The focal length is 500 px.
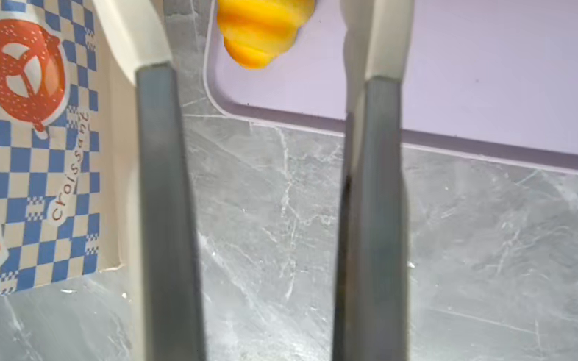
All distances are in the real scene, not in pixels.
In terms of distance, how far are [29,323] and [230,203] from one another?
24.2 cm

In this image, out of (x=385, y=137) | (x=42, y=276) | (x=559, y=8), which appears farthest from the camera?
(x=559, y=8)

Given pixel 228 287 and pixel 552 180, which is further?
pixel 228 287

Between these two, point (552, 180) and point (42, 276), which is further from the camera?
point (552, 180)

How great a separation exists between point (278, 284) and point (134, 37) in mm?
309

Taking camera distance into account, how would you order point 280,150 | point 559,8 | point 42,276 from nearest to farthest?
point 42,276 → point 559,8 → point 280,150

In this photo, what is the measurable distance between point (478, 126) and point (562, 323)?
121 mm

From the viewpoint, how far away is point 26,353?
46.5 cm

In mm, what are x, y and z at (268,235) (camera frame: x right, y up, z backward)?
(-15, -38, -372)

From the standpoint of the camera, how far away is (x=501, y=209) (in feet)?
1.03

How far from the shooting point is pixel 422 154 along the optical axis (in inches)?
13.04

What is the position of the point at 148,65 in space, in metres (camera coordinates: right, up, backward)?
(-0.022, 0.017, -0.076)

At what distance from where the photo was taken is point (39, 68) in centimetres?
25.6

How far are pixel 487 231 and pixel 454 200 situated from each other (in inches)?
1.05

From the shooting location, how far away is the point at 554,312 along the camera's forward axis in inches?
12.12

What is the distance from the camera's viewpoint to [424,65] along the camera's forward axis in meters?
0.33

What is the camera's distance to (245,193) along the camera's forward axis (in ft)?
1.24

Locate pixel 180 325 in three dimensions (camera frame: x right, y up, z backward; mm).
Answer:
(-14, -18, -66)

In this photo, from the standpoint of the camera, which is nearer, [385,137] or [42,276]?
[385,137]

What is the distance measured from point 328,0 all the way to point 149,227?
12.19 inches

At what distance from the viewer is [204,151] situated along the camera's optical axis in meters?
0.39

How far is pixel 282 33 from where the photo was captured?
1.098 feet

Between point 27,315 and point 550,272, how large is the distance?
17.25 inches
